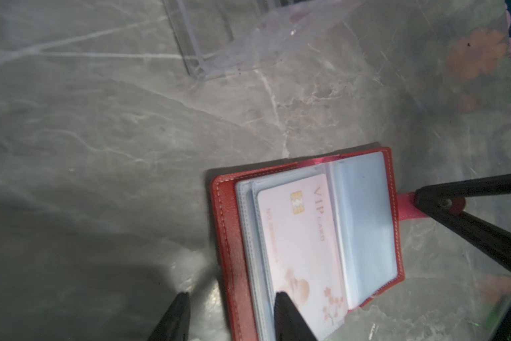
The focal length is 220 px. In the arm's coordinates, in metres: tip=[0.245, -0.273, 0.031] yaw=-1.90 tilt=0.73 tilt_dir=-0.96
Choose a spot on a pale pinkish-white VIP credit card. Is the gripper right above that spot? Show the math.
Pale pinkish-white VIP credit card: at (300, 239)
Where the gripper would land: (211, 286)
Error right in the picture ≈ 0.051 m
Error up in the picture ≈ 0.020 m
Picture right, in the arm's axes = (cos(yaw), sin(yaw)) = (cos(-1.90), sin(-1.90)) = (-0.323, -0.946)
Picture up, in the arm's axes = (-sin(yaw), cos(yaw)) = (0.946, -0.323)
Move = error right · picture right + error up · picture up = 0.051 · (-0.323, -0.946) + 0.020 · (0.946, -0.323) = (0.002, -0.055) m
New position = tip + move = (0.245, -0.273) + (0.002, -0.055) = (0.247, -0.328) m
Distance to move = √(0.002² + (-0.055)²) = 0.055 m
Lined up (within 0.02 m)? 0.055 ≥ 0.02, so no
